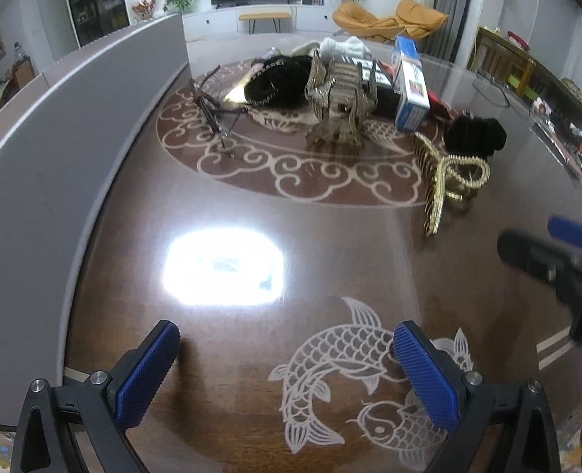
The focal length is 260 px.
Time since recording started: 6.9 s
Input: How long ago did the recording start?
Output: The recording started 6.9 seconds ago.
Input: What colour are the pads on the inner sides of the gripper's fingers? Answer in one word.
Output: Blue
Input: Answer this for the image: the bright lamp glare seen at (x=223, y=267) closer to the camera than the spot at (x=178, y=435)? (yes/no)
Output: No.
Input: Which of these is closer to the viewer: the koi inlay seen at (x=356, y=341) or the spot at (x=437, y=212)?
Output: The koi inlay seen at (x=356, y=341).
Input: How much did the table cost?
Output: Can't tell from the photo.
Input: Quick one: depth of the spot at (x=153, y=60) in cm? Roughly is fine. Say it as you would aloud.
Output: Twenty centimetres.
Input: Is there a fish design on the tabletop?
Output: Yes, there is.
